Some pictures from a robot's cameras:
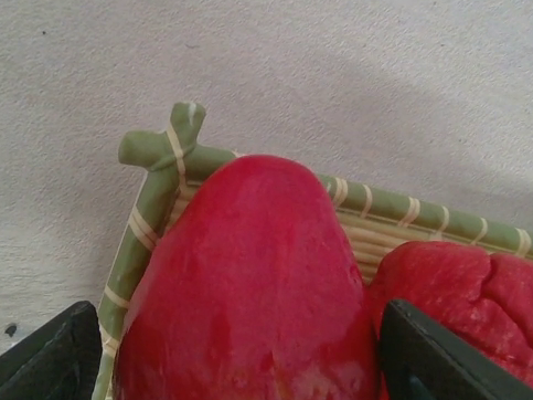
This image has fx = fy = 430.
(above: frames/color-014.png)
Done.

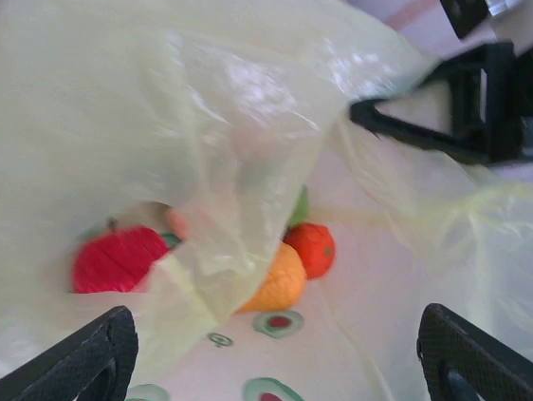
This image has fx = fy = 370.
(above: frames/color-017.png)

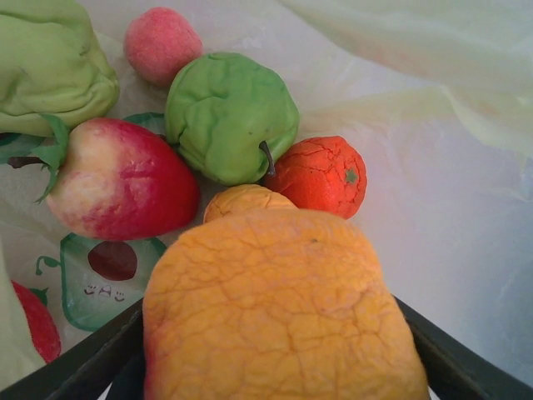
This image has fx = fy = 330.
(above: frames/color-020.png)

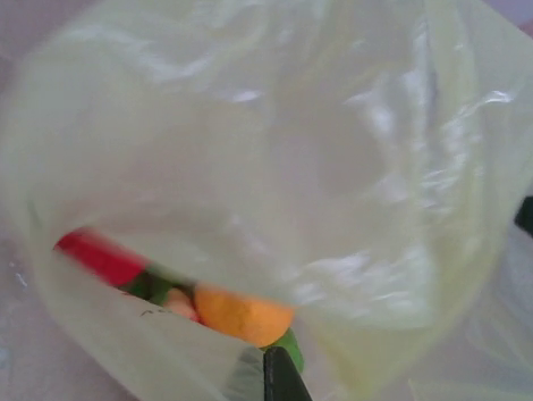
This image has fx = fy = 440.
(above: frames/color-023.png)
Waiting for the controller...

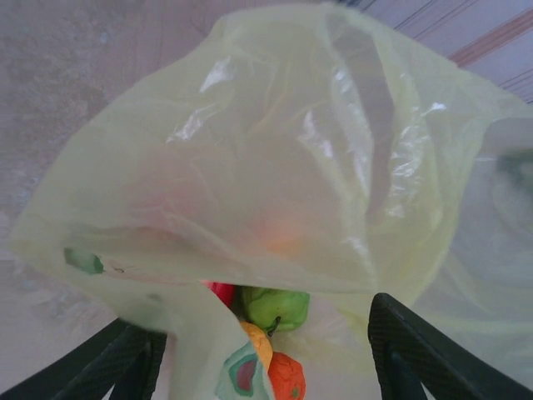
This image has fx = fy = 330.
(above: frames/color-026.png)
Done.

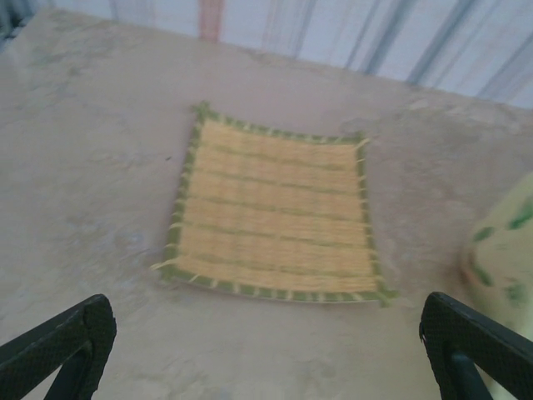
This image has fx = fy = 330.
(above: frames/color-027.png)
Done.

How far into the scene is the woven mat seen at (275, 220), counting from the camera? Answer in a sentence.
The woven mat seen at (275, 220) sits 0.344 meters from the camera.
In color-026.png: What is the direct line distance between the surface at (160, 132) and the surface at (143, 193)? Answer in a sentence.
Taking depth into account, the surface at (160, 132) and the surface at (143, 193) are 0.067 meters apart.
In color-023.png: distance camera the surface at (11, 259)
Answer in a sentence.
The depth of the surface at (11, 259) is 0.265 meters.
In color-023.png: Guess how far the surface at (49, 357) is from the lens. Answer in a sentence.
By my estimate, the surface at (49, 357) is 0.262 meters from the camera.
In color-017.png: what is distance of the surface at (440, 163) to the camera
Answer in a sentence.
Seen from the camera, the surface at (440, 163) lies at a depth of 0.233 meters.
